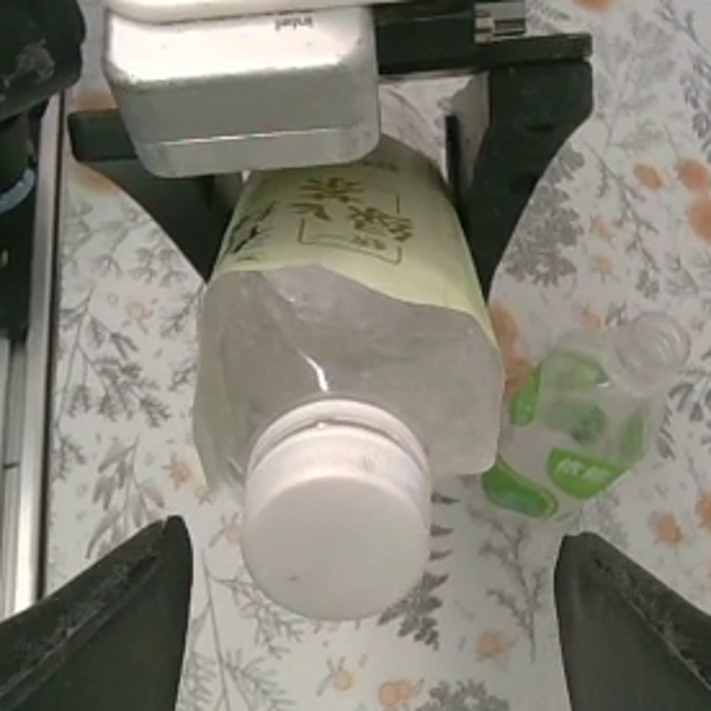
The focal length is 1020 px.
Input: Wedging a spacer between the bottle @ (588, 413) and the white cap @ (336, 521), should it be placed just right or left of the white cap @ (336, 521) in the image?
Options: right | left
Output: right
Input: Photographed from the same distance, which would take up fewer pixels in the image, the white cap @ (336, 521) or the bottle @ (588, 413)?
Options: the white cap | the bottle
Output: the white cap
Input: If this photo were printed on thin paper and viewed through the back against a light, would the white cap @ (336, 521) appear to the left or right of the bottle @ (588, 413)?
Options: left | right
Output: right
Input: Switching sharp focus from the bottle @ (588, 413) to the white cap @ (336, 521), should the focus distance move nearer or farther?
Options: farther | nearer
Output: nearer
Input: Viewing this photo on a small screen that starts at the top and scrolls down, which of the bottle @ (588, 413) or the white cap @ (336, 521) comes into view last?
Options: the bottle | the white cap
Output: the white cap
Input: Scanned at equal distance, which of the bottle @ (588, 413) or the white cap @ (336, 521) would fill more pixels of a time-of-flight sensor's image?
Options: the bottle | the white cap
Output: the bottle
